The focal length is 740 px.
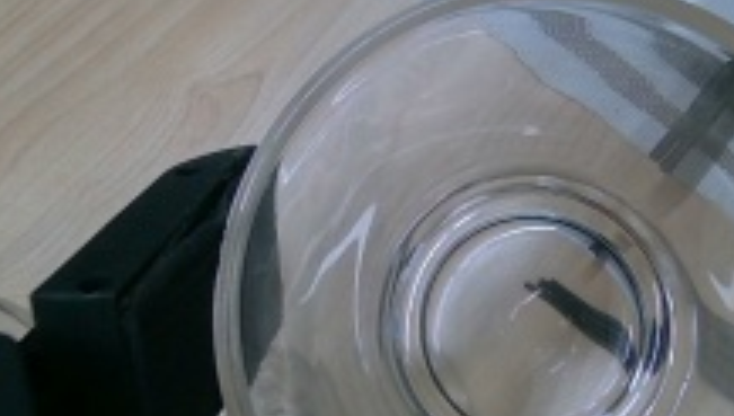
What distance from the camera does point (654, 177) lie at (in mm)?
95

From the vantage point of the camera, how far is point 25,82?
305 millimetres

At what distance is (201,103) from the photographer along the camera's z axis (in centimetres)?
29.4

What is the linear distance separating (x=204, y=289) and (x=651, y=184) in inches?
2.34

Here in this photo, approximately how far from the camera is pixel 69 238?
287 mm

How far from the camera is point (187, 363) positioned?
76 millimetres

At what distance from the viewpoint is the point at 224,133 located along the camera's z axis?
0.29 m

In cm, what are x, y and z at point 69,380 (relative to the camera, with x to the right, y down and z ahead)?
(-2.7, 1.5, 7.2)

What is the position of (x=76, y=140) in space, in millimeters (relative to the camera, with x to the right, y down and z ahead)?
(-110, -27, 296)

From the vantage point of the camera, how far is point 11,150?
0.30 metres

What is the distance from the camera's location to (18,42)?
310mm

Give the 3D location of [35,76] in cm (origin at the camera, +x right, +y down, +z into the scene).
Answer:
(-12.9, -5.3, 30.5)

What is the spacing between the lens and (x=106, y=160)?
29.3 cm
